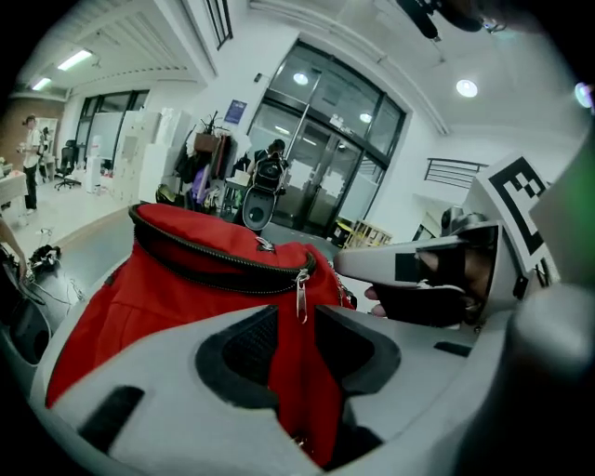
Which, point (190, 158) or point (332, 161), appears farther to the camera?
point (332, 161)

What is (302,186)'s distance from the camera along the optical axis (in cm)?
303.0

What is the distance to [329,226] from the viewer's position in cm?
355.2

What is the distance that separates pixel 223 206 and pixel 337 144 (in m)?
2.742

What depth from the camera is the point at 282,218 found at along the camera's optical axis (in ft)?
10.590

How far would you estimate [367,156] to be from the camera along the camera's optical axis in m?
3.057

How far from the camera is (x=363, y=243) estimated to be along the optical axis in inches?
90.40

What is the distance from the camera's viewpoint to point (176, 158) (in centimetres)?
171.0

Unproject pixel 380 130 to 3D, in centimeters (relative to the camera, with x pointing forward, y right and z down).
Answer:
(287.2, 220.6, -284.3)

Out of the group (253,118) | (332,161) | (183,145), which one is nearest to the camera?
(183,145)

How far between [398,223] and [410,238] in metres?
1.101

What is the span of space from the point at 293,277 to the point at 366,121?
168.57 inches

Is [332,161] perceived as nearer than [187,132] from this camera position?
No

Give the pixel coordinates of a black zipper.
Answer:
(215,256)

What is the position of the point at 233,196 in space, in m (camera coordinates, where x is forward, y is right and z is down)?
(2.107, -1.029, -0.660)

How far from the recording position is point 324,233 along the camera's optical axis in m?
3.622

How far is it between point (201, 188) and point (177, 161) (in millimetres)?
632

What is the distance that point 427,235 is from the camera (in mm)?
4687
